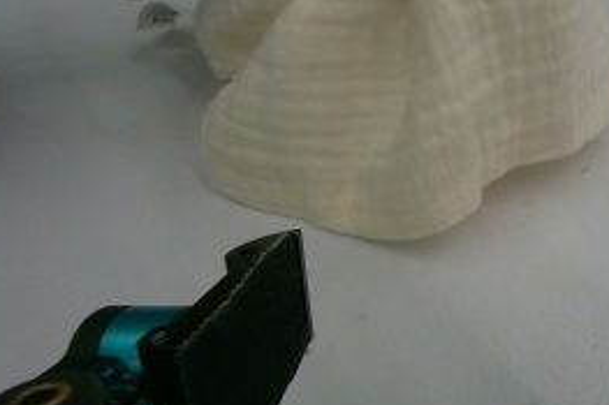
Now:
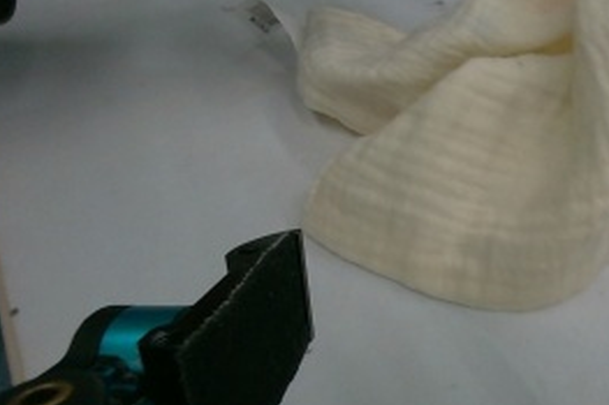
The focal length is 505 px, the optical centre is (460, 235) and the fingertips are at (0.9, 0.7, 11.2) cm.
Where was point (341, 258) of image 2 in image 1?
[252, 209]
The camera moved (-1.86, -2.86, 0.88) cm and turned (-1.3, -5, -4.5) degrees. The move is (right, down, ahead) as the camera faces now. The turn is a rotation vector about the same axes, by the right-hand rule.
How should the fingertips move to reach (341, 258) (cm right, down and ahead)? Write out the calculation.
Same point in image 1: (252, 209)
Lens distortion: small
Corrected for the turn = (252, 209) rotated by (1.3, 5, 4.5) degrees = (305, 184)
Disparity in y = 184 - 258 = -74 px
Pixels from centre = 184 - 235 = -51 px
Depth = (focal length × move down - pixels from centre × move ahead) / disparity = (505 × (-2.86) - (-51) × 0.88) / (-74) = (-1444.3 - (-44.88)) / (-74) = -1399.42 / (-74) = 18.9 cm
Right of the camera = (x - centre x) × depth / focal length = (341 - 460) × 18.9 / 505 = -4.5 cm
Down from the camera = (y - centre y) × depth / focal length = (258 - 235) × 18.9 / 505 = 0.9 cm
From the fingertips = (right, down, depth) - fingertips = (-4.5, 0.9, 18.9) - (0.9, 0.7, 11.2) = (-5.4, 0.2, 7.7) cm
Would closing now pinch that exact spot? no
